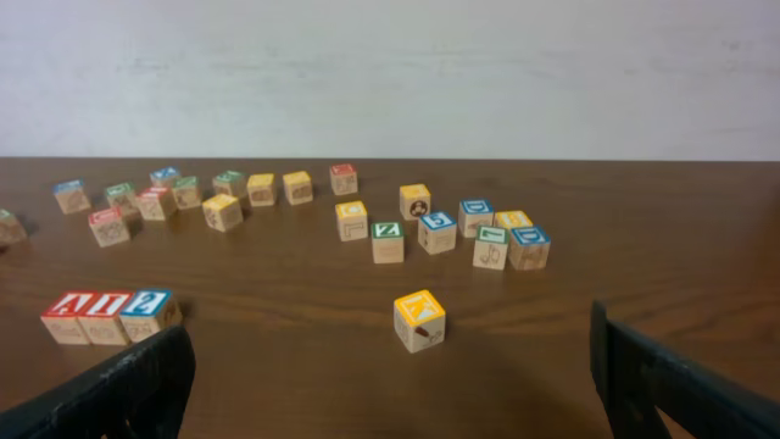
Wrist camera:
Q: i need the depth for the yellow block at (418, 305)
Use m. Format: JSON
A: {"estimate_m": 0.302}
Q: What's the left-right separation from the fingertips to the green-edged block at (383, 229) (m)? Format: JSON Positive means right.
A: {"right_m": -0.005}
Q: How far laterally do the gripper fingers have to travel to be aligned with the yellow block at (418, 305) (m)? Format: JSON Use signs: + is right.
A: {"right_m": 0.024}
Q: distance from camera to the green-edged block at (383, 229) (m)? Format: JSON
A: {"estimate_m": 0.393}
